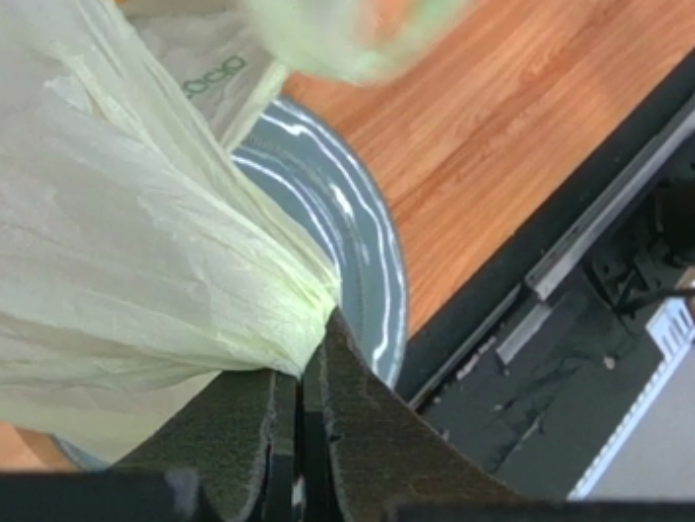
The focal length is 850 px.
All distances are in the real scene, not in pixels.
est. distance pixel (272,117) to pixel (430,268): 14.1 centimetres
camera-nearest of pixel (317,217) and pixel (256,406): pixel (256,406)
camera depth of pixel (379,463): 8.0 centimetres
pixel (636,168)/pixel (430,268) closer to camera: pixel (430,268)
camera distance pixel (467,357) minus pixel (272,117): 8.1 centimetres
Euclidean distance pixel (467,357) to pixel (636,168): 22.4 centimetres
